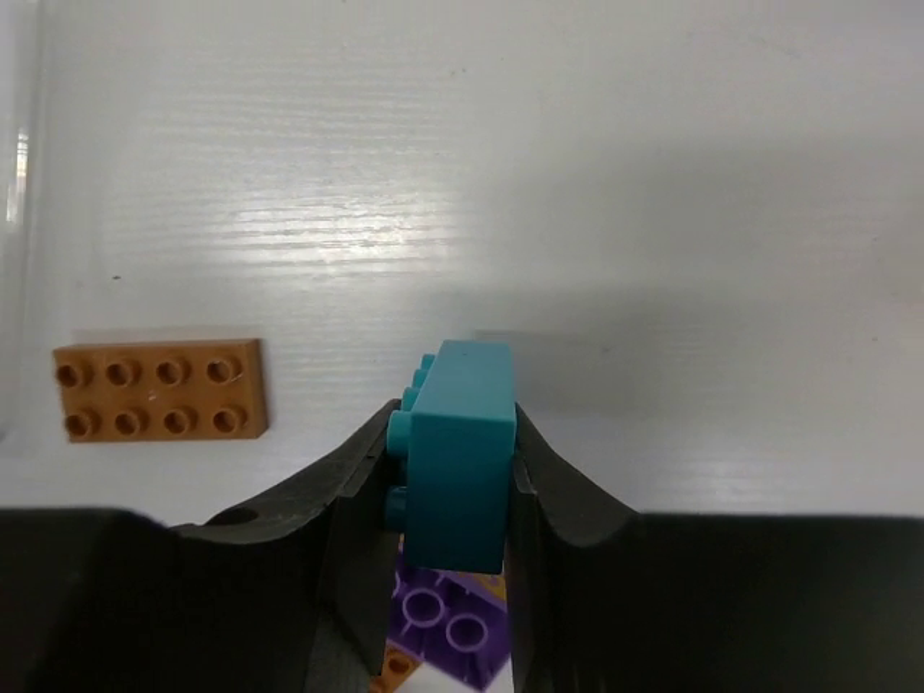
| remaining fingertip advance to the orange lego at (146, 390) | 0.021 m |
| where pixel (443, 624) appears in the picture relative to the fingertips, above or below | below |
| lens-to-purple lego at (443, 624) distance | 0.177 m |
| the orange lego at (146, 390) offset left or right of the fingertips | left by 0.098 m |
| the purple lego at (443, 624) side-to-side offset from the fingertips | left by 0.004 m |
